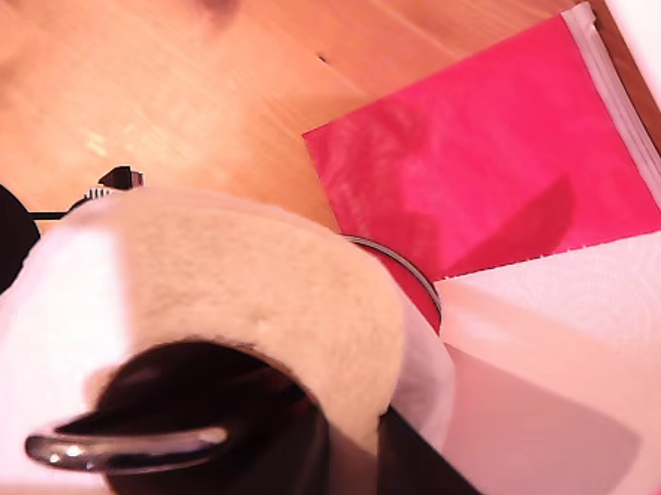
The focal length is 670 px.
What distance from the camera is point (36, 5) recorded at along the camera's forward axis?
46.7 centimetres

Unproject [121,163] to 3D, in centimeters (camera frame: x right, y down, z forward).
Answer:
(-13.2, -5.3, 43.4)

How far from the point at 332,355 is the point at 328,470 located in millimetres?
23

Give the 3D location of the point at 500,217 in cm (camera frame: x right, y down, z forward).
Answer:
(9.3, -1.6, 36.9)

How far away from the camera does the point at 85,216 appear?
0.142 m

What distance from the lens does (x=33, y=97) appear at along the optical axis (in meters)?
0.457

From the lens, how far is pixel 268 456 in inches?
4.12

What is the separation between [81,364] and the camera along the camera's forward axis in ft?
0.447

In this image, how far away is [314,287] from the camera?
13.5 centimetres

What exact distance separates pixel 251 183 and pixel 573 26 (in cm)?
20.0

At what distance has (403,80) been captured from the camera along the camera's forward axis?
397mm

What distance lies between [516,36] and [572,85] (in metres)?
0.042

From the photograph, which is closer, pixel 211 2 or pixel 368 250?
pixel 368 250

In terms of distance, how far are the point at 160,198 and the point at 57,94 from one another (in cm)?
35.4

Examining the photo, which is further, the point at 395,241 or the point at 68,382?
the point at 395,241

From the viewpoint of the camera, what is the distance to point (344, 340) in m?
0.133

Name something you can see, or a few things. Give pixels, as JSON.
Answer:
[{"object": "core", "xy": [207, 368]}]

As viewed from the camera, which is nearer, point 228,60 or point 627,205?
point 627,205
